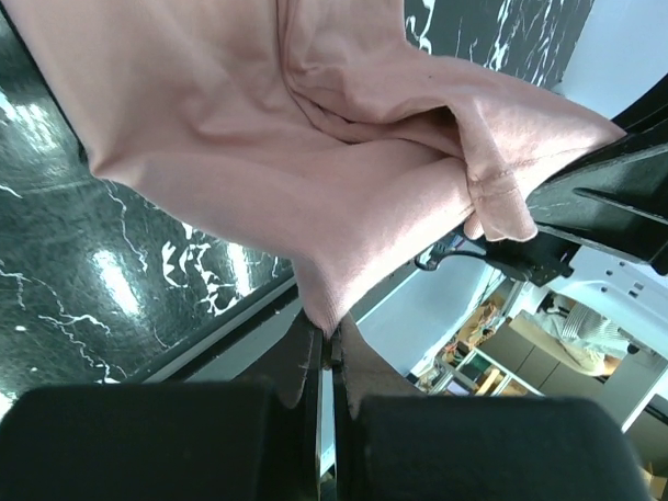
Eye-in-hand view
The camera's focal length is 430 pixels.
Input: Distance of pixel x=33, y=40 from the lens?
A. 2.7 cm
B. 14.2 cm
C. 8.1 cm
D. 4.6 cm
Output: B.
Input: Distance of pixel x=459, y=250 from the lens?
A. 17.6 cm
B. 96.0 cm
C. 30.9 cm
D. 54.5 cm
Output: D.
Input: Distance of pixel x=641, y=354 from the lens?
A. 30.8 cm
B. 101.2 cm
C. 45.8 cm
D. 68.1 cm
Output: B.
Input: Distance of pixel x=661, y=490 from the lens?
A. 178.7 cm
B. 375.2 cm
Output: B.
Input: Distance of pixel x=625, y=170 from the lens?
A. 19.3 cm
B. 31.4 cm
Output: A.
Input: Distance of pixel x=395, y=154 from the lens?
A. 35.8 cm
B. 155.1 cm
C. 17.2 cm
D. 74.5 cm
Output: C.
